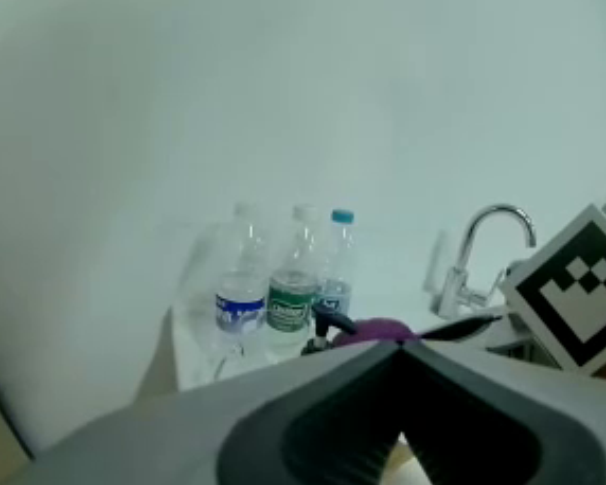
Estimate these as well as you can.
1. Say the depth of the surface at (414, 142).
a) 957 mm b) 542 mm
b) 542 mm
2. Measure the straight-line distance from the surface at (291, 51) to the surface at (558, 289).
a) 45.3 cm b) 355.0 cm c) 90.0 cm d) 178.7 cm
a) 45.3 cm
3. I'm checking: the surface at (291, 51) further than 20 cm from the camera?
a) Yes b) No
a) Yes
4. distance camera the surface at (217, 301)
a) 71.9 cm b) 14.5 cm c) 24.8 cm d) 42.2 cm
d) 42.2 cm
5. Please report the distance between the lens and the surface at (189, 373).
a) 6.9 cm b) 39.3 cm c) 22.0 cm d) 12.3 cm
b) 39.3 cm
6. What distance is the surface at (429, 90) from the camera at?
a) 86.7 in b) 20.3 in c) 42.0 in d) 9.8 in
b) 20.3 in
